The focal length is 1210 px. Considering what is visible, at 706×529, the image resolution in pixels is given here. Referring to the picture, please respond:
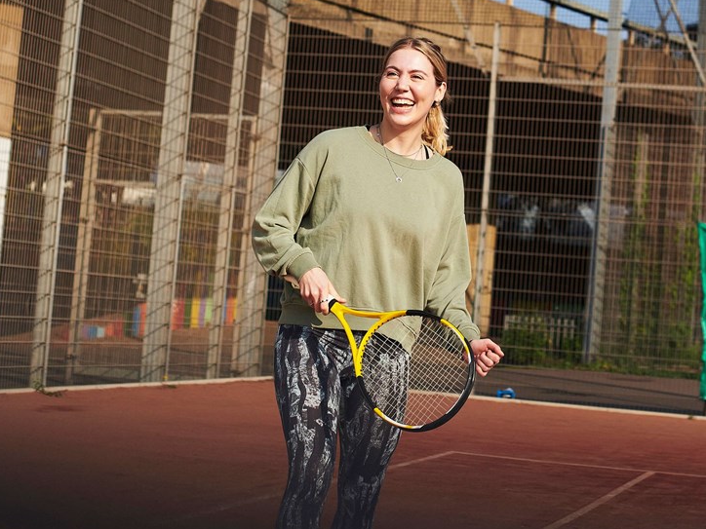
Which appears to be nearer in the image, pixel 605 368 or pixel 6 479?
pixel 6 479

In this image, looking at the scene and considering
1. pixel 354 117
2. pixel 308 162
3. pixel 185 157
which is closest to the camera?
pixel 308 162

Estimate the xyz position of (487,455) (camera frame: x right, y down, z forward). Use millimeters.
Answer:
(816, 1162, 7349)

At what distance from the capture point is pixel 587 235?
13.5 meters

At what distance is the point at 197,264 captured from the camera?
10.8m

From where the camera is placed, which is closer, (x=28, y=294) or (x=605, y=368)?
(x=28, y=294)

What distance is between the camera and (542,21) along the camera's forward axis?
15774 millimetres

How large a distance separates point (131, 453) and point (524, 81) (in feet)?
21.2

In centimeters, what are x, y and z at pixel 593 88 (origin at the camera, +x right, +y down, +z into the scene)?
(326, -239, 1622)

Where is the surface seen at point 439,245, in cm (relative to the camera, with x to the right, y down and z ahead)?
(23, -5, 322)

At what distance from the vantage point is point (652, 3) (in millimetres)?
15003

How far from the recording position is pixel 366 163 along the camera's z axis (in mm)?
3098

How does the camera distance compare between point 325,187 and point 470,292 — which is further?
point 470,292

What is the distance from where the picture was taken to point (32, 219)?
869 cm

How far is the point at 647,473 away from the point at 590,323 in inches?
204

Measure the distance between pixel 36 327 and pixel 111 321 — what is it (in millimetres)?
1035

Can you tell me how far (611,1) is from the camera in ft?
48.7

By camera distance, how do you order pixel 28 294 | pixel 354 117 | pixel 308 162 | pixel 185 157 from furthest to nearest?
pixel 354 117 > pixel 185 157 > pixel 28 294 > pixel 308 162

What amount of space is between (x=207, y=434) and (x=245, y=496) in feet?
7.25

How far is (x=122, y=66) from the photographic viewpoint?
9.68 m

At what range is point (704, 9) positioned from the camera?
48.6ft

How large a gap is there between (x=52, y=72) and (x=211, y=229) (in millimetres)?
2633

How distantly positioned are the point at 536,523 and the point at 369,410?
227 centimetres
